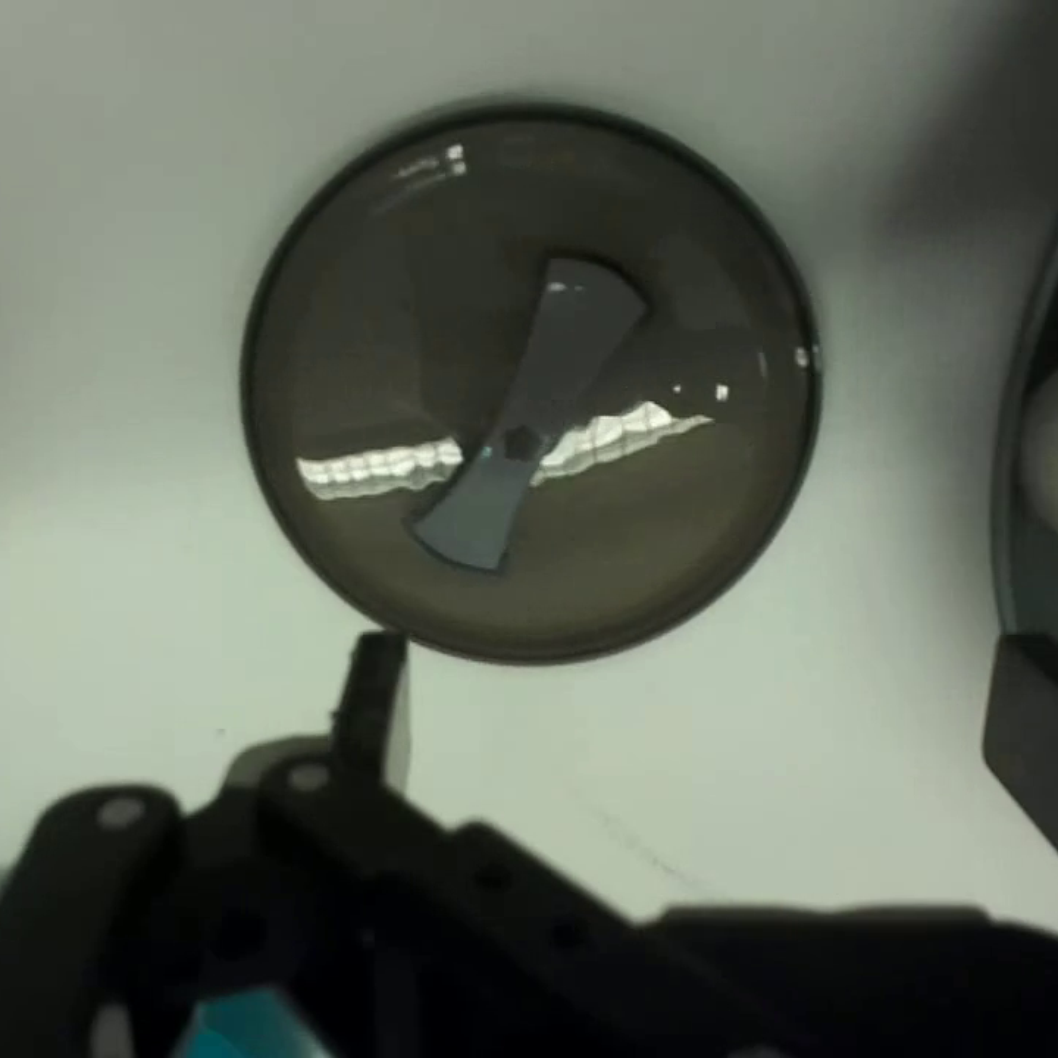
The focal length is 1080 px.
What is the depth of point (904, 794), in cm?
24.6
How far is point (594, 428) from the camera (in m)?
0.208
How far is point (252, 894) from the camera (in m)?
0.113
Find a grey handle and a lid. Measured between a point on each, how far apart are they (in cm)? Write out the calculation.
Grey handle: pixel (588, 313), depth ≈ 19.5 cm
Lid: pixel (535, 379), depth ≈ 19.8 cm
Difference in the image plane ≈ 1.5 cm
Depth difference = 19.8 - 19.5 = 0.3 cm
Straight-line distance = √(difference in the image plane² + depth difference²) = √(1.5² + 0.3²) = 1.5 cm
